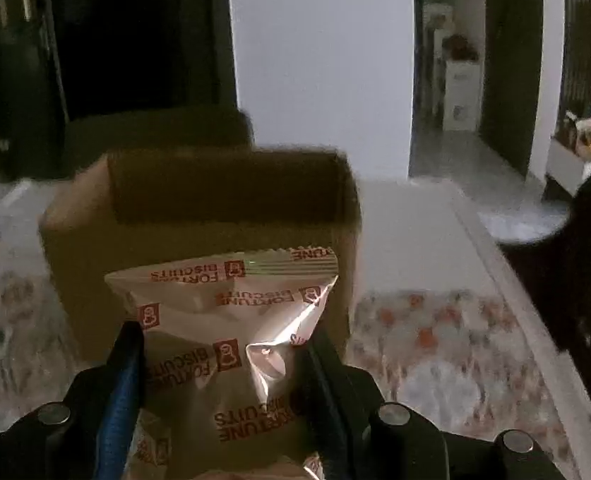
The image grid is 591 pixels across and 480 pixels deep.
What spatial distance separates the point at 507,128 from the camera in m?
2.83

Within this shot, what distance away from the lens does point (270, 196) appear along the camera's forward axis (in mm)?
412

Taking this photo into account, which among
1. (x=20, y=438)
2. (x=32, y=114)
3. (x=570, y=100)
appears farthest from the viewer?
(x=570, y=100)

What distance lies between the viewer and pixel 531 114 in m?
2.44

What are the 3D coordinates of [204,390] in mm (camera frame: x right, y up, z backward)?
(-21, -36, -99)

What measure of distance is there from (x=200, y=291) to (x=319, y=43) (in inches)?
52.84

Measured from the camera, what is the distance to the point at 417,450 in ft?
0.24

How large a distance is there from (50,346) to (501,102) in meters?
3.25

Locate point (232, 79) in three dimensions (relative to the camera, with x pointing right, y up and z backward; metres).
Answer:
(-0.196, 0.526, -1.351)

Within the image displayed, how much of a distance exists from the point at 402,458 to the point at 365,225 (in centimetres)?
51.7

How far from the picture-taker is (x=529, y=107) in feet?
8.10

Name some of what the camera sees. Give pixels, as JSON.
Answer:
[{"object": "open cardboard box", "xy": [203, 223]}]

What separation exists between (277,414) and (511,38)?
3244mm

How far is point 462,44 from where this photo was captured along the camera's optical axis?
326.9 cm

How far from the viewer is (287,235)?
0.27 m

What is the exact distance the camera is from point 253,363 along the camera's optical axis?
0.10 m

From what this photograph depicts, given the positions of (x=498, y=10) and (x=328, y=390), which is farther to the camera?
(x=498, y=10)

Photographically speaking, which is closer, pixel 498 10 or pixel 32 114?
pixel 32 114
